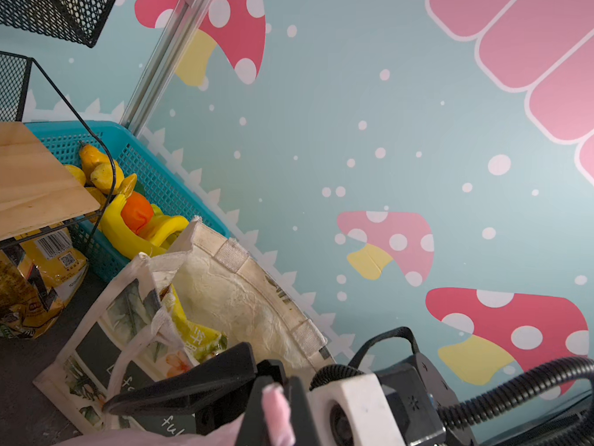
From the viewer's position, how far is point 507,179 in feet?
1.667

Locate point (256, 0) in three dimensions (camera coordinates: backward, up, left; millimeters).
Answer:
(-533, 375, 76)

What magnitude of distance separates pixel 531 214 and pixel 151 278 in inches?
22.71

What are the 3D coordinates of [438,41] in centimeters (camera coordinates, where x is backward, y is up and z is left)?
(-48.3, 26.7, -21.9)

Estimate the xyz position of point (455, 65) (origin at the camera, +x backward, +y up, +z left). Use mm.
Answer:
(-486, 231, -247)

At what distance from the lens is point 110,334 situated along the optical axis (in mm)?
299

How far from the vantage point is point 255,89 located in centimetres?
57.2

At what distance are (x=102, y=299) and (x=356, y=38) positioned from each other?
1.710 ft

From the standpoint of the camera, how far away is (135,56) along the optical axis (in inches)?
21.44

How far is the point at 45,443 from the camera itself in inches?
12.42

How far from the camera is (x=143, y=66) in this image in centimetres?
57.9

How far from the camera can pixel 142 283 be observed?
0.272 m

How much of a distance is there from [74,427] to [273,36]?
63.2 centimetres

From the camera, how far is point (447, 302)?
1.915 ft

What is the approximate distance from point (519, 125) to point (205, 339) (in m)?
0.549

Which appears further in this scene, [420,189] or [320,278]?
[320,278]

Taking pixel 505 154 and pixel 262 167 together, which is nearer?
pixel 505 154

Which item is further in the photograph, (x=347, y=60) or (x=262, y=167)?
(x=262, y=167)

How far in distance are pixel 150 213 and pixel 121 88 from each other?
0.254m

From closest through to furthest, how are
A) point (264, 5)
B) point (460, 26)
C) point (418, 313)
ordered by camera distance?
point (460, 26)
point (264, 5)
point (418, 313)

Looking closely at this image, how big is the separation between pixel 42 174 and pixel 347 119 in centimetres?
46.7

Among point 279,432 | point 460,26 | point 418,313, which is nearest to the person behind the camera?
point 279,432

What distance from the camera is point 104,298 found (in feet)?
0.961
